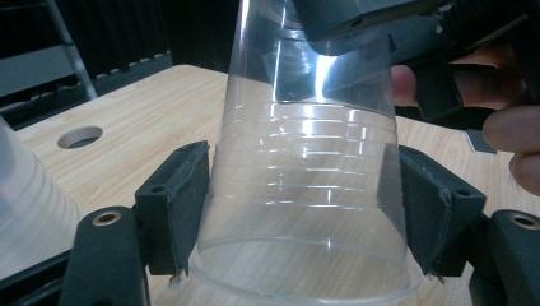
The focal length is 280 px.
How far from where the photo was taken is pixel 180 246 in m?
0.08

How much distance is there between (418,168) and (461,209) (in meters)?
0.02

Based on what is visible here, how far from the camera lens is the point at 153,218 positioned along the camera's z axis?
0.07 meters

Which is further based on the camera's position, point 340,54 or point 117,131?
point 117,131

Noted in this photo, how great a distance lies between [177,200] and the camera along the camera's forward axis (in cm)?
7.6

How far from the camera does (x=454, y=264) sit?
7.6cm

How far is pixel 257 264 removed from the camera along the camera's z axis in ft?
0.23

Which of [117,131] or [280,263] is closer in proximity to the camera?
[280,263]

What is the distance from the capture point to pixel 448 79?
129mm

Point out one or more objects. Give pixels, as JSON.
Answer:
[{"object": "clear plastic cup", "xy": [306, 191]}]

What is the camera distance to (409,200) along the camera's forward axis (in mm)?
88

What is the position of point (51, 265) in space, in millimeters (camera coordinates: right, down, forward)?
(-48, 25, 61)

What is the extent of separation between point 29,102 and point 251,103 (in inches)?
85.32

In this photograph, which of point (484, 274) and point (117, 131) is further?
point (117, 131)

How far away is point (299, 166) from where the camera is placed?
0.08 m

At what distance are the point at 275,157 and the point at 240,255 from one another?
2.8cm

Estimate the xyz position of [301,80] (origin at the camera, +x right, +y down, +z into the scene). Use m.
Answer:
(0.009, -0.020, 0.078)

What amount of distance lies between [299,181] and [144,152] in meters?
0.28
